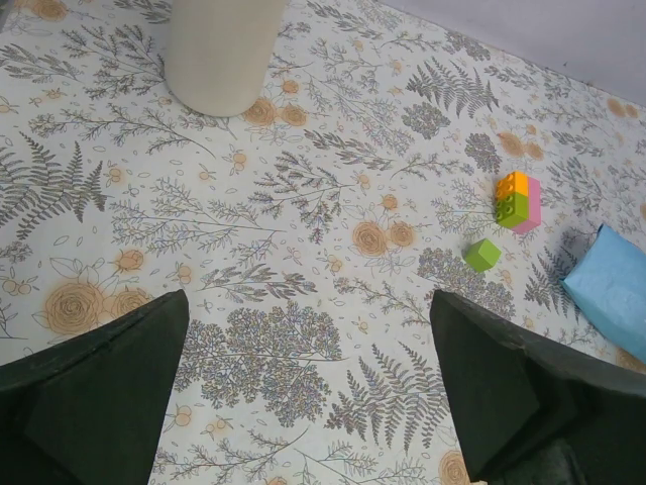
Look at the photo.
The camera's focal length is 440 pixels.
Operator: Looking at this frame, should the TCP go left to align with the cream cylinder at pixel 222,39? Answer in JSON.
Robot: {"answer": true}
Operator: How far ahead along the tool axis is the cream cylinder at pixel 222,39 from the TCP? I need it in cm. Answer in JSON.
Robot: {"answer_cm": 27.4}
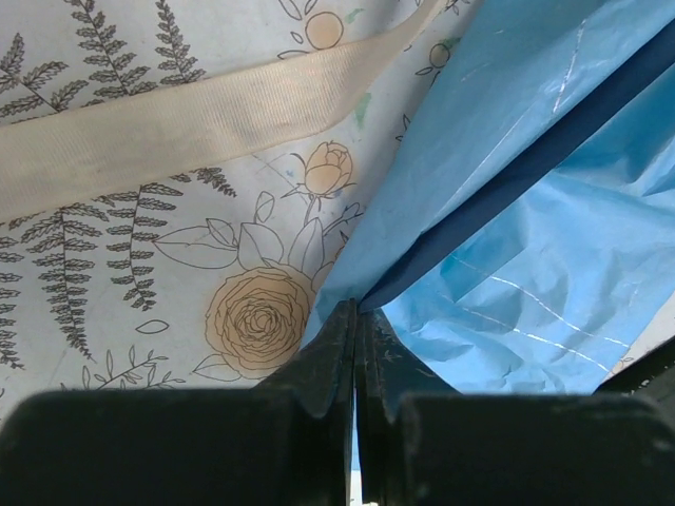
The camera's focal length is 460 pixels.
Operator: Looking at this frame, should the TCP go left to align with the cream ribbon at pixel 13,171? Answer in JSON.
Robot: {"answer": true}
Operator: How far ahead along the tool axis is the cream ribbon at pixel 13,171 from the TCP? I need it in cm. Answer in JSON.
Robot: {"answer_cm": 1.5}
